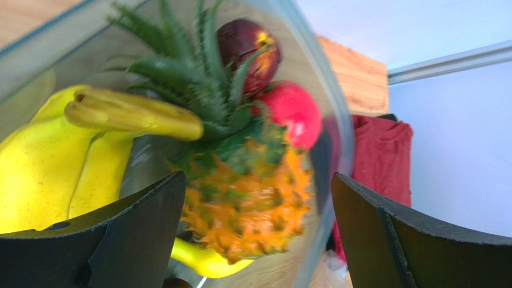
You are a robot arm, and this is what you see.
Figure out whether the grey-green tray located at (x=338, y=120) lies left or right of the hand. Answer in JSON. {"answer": "right"}
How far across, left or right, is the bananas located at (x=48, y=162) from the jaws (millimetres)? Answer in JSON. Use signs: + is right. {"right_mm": -108}
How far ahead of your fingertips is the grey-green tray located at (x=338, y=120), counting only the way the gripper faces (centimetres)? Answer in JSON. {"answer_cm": 19.1}
